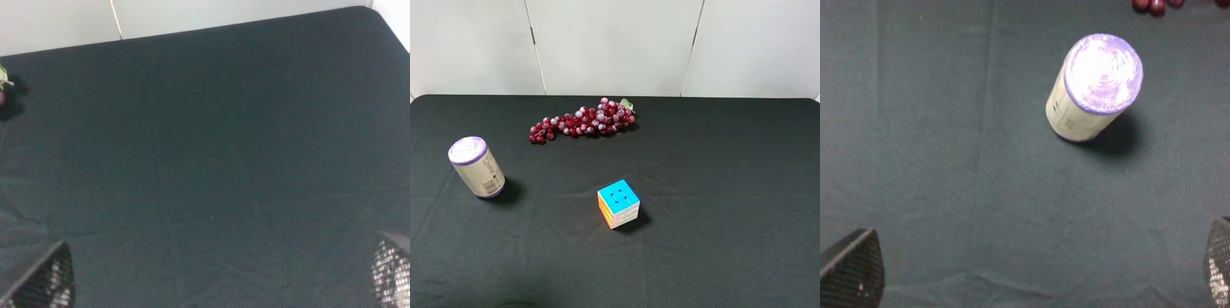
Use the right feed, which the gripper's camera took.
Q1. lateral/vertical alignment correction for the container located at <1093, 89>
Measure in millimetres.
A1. 47 mm right and 6 mm up in the end effector's frame.

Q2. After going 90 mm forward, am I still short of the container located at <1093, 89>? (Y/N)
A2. Y

